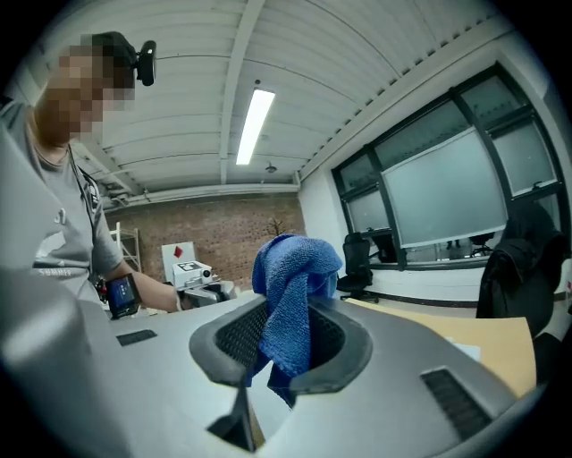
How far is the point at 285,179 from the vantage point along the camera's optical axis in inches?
143.61

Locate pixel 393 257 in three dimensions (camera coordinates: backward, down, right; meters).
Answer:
(-1.974, 0.533, 1.961)

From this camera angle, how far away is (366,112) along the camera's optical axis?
4.958ft

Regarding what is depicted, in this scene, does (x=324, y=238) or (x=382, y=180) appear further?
(x=324, y=238)

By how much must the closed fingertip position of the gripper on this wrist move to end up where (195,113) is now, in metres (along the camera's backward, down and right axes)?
(-1.100, -1.464, -1.073)

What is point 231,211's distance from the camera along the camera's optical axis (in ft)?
9.846

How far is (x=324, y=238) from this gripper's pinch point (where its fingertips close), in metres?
3.111

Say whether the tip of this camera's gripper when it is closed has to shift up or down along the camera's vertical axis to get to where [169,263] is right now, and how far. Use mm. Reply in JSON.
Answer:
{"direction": "down", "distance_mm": 542}

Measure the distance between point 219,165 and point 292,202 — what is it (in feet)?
6.774

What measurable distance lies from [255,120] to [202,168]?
172.7 centimetres

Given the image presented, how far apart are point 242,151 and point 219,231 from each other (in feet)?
5.921

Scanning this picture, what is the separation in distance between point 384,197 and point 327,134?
4.926 ft

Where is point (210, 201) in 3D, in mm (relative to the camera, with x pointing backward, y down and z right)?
(-2856, -577, -1641)

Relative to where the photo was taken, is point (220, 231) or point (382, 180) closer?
point (382, 180)

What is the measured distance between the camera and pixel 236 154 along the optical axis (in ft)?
7.393

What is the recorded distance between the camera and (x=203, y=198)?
2.801 meters

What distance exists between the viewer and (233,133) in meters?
1.751

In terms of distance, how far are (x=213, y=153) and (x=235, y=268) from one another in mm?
2341

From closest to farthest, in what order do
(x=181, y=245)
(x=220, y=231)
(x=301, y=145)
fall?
(x=181, y=245) < (x=301, y=145) < (x=220, y=231)

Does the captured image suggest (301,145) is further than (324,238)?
No

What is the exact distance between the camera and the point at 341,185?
9.324 ft

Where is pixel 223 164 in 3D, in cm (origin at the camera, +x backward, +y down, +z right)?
(-211.8, -108.7, -101.2)

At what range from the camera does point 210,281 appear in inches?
11.09

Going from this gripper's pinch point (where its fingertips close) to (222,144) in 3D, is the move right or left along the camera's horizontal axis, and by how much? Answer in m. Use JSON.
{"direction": "left", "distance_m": 0.851}

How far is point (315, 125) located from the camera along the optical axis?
1885 mm

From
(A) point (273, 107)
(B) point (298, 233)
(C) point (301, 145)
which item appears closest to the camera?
(A) point (273, 107)

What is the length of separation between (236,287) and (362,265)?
8.220 feet
